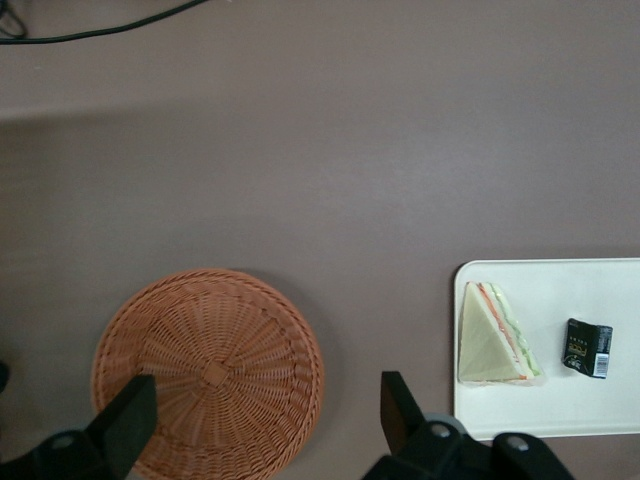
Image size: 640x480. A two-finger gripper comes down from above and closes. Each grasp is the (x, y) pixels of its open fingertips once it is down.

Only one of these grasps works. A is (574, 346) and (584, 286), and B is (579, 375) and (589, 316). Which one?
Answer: B

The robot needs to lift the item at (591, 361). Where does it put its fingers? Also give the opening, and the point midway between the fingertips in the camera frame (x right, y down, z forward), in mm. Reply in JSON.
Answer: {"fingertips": [[581, 375], [588, 317]], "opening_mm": 85, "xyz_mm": [381, 147, 559]}

